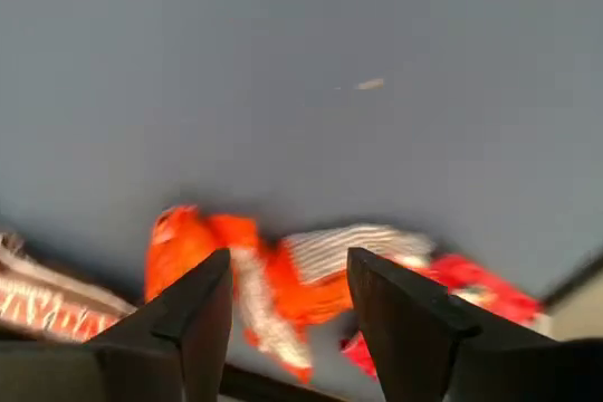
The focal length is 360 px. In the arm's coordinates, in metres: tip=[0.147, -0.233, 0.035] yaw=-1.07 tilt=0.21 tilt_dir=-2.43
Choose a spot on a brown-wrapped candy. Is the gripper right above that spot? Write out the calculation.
Brown-wrapped candy: at (18, 295)
Spot straight below the gripper: (274, 198)
Error right in the picture ≈ -0.105 m
Error up in the picture ≈ -0.034 m
Picture right, in the arm's axes = (cos(yaw), sin(yaw)) = (cos(-1.07), sin(-1.07)) = (0.480, -0.877)
Picture up, in the arm's axes = (-sin(yaw), cos(yaw)) = (0.877, 0.480)
Move = error right · picture right + error up · picture up = -0.105 · (0.480, -0.877) + (-0.034) · (0.877, 0.480) = (-0.080, 0.076) m
Target = tip + move = (0.147, -0.233) + (-0.080, 0.076) = (0.067, -0.157) m
Length of the move = √((-0.080)² + 0.076²) = 0.110 m
Lined up (within 0.02 m)? 0.110 ≥ 0.02, so no
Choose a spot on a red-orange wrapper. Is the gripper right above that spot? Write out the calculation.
Red-orange wrapper: at (262, 274)
Spot straight below the gripper: (274, 198)
Error right in the picture ≈ -0.005 m
Error up in the picture ≈ -0.024 m
Picture right, in the arm's axes = (cos(yaw), sin(yaw)) = (cos(-1.07), sin(-1.07)) = (0.480, -0.877)
Picture up, in the arm's axes = (-sin(yaw), cos(yaw)) = (0.877, 0.480)
Move = error right · picture right + error up · picture up = -0.005 · (0.480, -0.877) + (-0.024) · (0.877, 0.480) = (-0.023, -0.007) m
Target = tip + move = (0.147, -0.233) + (-0.023, -0.007) = (0.124, -0.240) m
Length of the move = √((-0.023)² + (-0.007)²) = 0.024 m
Lined up (within 0.02 m)? 0.024 ≥ 0.02, so no
